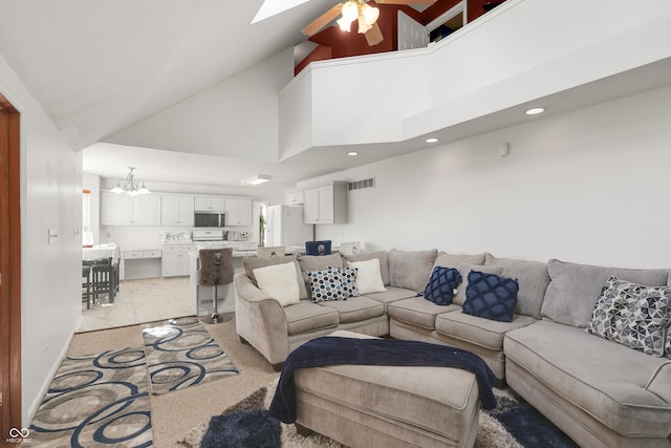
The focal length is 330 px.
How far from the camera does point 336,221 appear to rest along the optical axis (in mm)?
6098

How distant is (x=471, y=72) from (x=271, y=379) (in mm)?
3464

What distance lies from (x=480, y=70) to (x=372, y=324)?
110 inches

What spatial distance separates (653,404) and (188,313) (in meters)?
4.89

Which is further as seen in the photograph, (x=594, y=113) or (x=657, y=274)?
(x=594, y=113)

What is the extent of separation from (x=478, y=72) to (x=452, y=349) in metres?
2.66

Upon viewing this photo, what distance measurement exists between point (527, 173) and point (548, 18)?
4.47ft

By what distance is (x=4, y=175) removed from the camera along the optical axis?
1.98m

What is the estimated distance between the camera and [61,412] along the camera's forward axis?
7.47ft

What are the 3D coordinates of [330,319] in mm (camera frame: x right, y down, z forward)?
(-46, 929, 3178)

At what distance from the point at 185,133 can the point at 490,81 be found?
399 cm

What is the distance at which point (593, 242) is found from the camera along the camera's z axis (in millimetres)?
2832

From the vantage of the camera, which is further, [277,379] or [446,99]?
[446,99]

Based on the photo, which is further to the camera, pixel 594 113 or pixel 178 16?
pixel 594 113

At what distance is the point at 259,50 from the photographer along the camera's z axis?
4617 millimetres

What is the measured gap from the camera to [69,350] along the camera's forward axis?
132 inches

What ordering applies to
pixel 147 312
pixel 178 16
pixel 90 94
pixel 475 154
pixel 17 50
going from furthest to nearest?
pixel 147 312 > pixel 475 154 > pixel 90 94 > pixel 178 16 > pixel 17 50

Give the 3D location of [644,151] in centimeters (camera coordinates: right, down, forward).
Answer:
(242, -57, 256)

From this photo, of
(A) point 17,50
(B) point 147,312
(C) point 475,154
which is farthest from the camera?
(B) point 147,312

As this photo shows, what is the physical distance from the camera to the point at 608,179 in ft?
9.04

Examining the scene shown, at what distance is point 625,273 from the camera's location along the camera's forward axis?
242cm

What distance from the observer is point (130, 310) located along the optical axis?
503 centimetres

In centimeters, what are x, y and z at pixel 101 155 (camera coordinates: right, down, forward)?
(-364, -106, 507)
